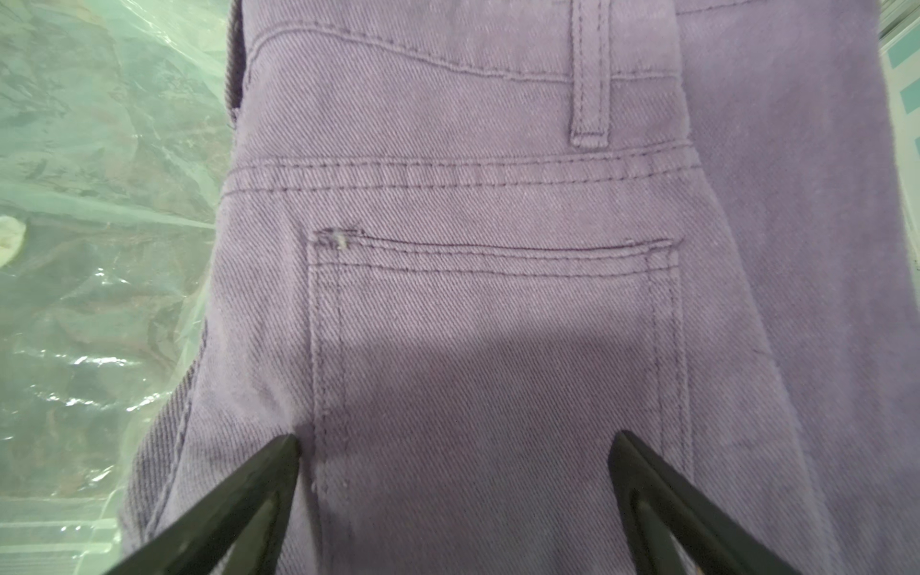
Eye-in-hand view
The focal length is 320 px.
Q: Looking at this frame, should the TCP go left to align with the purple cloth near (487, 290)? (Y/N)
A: N
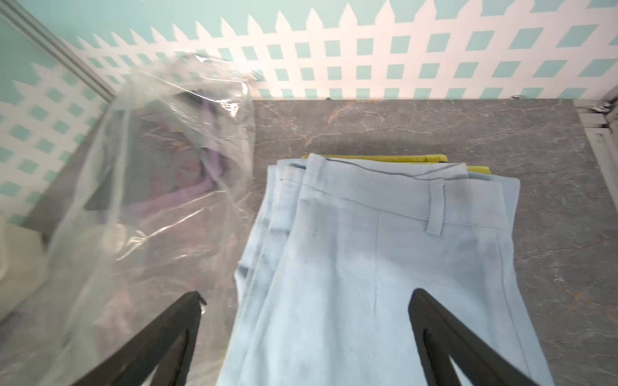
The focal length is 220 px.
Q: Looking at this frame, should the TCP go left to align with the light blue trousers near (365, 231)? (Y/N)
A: N
